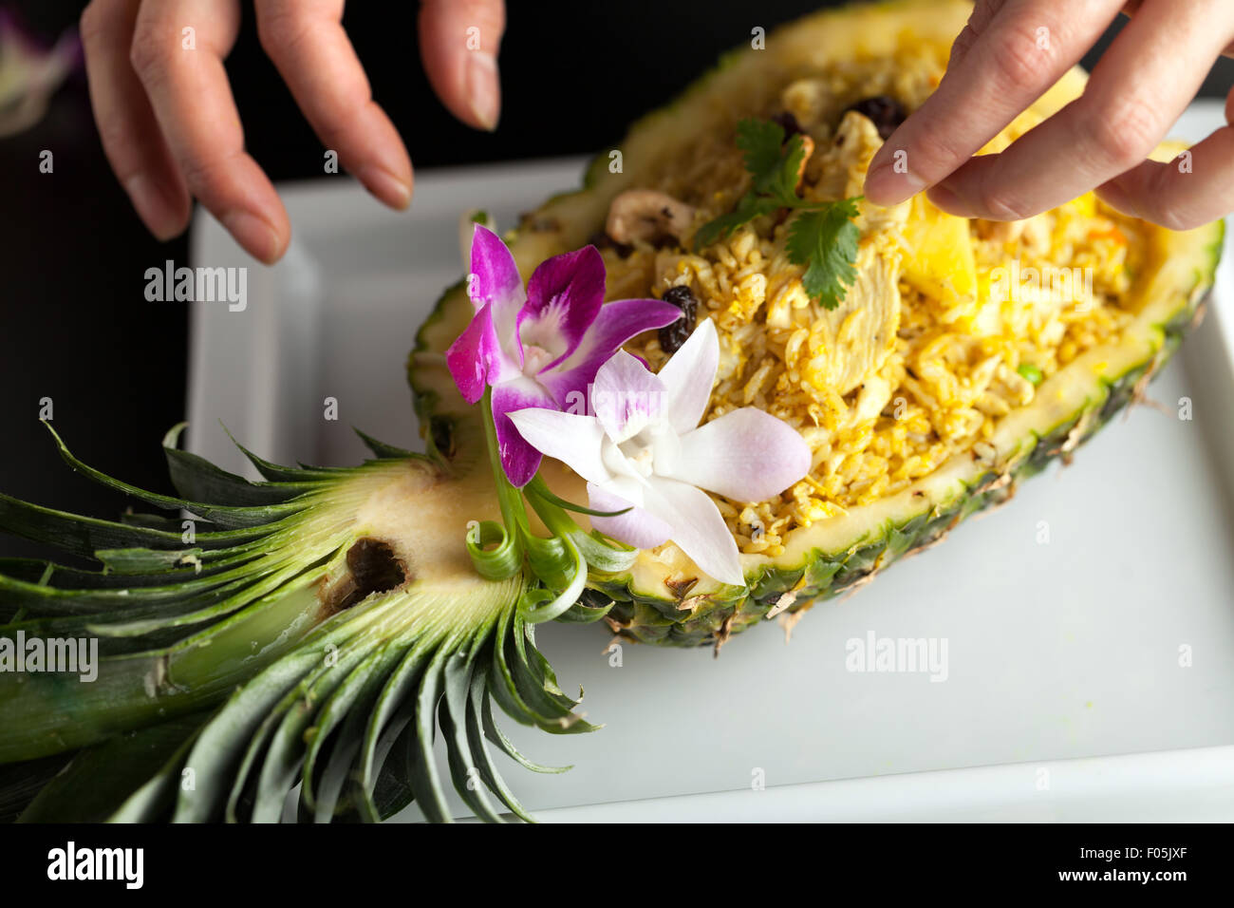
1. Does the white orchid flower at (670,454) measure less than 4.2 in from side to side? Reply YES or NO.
YES
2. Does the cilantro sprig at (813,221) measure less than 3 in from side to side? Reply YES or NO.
YES
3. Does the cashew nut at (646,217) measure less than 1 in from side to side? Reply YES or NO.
YES
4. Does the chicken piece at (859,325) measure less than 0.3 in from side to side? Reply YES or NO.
NO
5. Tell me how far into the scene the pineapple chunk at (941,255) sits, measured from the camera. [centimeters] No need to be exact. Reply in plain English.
The pineapple chunk at (941,255) is at a depth of 32 cm.
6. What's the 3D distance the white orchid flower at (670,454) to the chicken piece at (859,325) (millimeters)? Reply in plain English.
The Euclidean distance from the white orchid flower at (670,454) to the chicken piece at (859,325) measures 55 mm.
